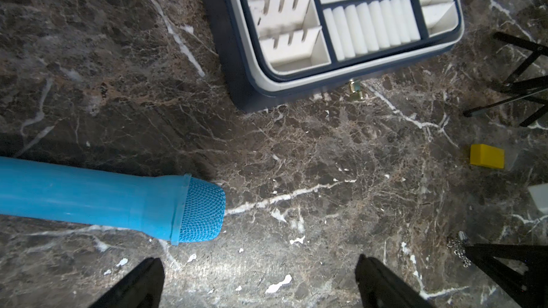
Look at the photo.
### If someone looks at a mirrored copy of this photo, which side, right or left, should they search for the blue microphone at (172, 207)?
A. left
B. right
B. right

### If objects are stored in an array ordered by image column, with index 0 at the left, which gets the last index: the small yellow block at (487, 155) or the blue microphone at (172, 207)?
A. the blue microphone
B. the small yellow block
B. the small yellow block

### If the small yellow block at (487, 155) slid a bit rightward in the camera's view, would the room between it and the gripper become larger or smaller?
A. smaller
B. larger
B. larger

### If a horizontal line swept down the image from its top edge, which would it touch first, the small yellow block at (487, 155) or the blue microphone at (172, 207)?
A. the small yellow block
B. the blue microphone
A. the small yellow block

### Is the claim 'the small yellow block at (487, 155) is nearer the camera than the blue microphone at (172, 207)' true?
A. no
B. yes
A. no

